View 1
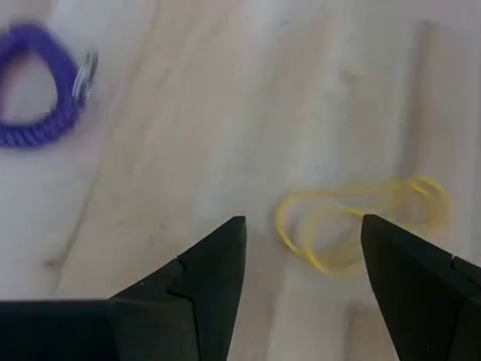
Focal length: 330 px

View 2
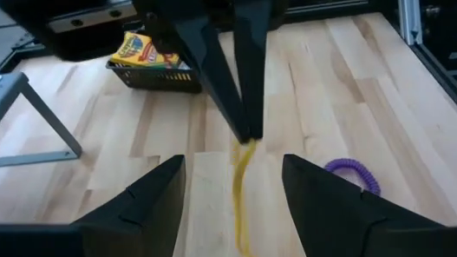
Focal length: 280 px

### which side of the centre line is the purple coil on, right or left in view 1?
left

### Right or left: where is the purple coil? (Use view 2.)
right

